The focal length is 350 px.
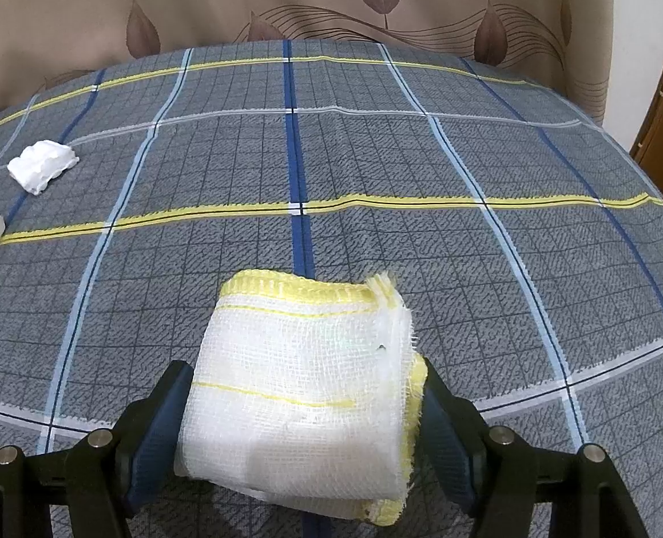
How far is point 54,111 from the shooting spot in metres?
0.26

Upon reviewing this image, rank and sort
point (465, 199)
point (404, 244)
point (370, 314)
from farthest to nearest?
1. point (465, 199)
2. point (404, 244)
3. point (370, 314)

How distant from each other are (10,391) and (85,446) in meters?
0.09

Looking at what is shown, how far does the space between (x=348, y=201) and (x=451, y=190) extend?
5.6 cm

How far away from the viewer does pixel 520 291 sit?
13.3 cm

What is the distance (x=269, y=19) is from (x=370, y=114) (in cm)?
19.6

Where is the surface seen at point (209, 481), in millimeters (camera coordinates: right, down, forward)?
(-34, 62, 85)

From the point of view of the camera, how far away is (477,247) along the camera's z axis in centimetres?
14.8

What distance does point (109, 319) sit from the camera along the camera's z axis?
11.9 cm

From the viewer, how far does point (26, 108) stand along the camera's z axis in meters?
0.26

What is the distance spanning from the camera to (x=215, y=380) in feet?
0.28

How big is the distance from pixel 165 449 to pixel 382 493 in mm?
55

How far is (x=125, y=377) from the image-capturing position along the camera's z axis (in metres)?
0.10

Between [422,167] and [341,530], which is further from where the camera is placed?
[422,167]

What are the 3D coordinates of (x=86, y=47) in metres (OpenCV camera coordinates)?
(-0.266, -0.253, 0.266)

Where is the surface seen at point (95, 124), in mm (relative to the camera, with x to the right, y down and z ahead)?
(-192, -122, 227)

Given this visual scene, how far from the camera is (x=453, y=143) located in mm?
204

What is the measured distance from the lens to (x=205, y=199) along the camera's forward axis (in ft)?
0.54

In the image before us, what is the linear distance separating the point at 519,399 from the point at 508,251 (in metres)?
0.07

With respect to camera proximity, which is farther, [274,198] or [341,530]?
[274,198]

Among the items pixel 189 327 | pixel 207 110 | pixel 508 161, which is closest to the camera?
pixel 189 327

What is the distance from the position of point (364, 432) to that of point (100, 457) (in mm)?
61
